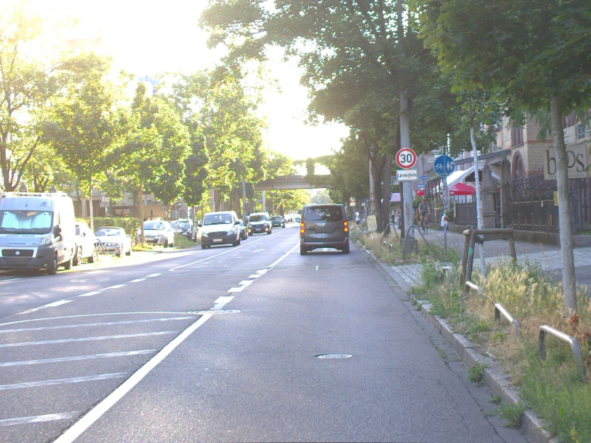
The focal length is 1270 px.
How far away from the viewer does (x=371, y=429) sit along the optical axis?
28.7 ft

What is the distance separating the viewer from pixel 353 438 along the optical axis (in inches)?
335

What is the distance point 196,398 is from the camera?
1028 centimetres

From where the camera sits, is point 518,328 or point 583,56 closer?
point 583,56

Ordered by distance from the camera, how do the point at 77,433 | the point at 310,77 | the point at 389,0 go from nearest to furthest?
the point at 77,433 → the point at 389,0 → the point at 310,77

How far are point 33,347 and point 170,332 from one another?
6.92 ft

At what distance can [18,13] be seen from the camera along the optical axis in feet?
214

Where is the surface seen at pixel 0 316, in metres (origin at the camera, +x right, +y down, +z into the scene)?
(-4.54, 1.45, 19.60)

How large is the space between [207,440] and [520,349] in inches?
157

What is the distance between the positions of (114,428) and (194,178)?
67155 mm

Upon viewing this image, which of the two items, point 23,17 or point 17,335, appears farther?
point 23,17

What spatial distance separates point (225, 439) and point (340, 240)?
125ft

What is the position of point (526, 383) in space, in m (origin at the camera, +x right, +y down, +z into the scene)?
(1.79, 1.25, 9.81)

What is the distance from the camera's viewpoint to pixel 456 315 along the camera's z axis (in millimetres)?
15468

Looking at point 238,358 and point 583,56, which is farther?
point 238,358

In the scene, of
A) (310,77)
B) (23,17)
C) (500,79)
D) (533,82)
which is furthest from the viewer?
(23,17)

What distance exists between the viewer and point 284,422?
9117 millimetres

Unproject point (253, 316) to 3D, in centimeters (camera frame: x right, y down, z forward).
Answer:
(-61, 137, 1840)

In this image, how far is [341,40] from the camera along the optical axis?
1390 inches

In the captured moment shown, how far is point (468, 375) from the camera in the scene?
1167cm

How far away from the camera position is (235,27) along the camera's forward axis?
122 ft

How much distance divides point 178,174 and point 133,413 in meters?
66.2

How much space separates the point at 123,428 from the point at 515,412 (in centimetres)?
279
